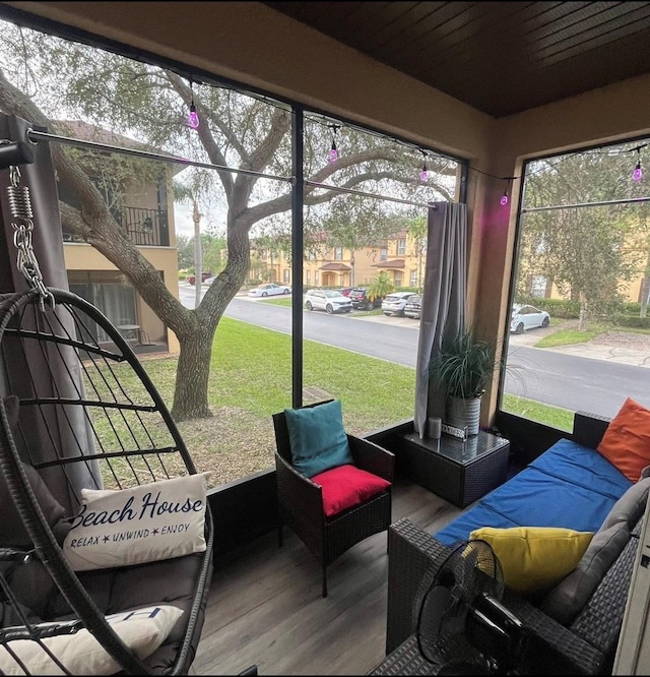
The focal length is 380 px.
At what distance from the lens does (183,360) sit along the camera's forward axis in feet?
8.90

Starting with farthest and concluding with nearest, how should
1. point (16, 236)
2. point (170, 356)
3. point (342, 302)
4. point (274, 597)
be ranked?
point (342, 302) → point (170, 356) → point (274, 597) → point (16, 236)

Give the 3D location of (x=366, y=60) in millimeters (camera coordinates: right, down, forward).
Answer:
(226, -1527, 2090)

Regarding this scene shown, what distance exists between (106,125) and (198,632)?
227 cm

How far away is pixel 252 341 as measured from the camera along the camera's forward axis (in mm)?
3211

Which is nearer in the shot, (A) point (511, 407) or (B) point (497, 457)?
(B) point (497, 457)

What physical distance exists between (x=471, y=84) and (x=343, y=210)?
1.13m

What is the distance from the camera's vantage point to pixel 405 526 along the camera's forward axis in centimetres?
161

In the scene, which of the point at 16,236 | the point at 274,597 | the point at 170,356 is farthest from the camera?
the point at 170,356

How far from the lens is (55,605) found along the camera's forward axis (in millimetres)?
1407

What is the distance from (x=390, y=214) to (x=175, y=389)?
2.11 m

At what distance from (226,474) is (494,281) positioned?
2.62m

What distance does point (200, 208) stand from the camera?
8.11 ft

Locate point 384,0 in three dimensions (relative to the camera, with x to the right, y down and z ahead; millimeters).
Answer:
(57, -323, 364)

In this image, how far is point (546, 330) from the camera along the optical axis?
10.3 ft

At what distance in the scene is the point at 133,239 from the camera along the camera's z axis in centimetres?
226

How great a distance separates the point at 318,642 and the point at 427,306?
2.20 m

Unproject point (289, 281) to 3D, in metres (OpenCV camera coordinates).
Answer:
(-0.23, -0.38, 2.52)

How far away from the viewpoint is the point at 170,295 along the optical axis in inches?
98.8

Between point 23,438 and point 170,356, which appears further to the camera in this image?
point 170,356

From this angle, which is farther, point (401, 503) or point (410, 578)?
point (401, 503)

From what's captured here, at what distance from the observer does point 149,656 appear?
3.38ft

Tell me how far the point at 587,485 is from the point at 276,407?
2.20 meters
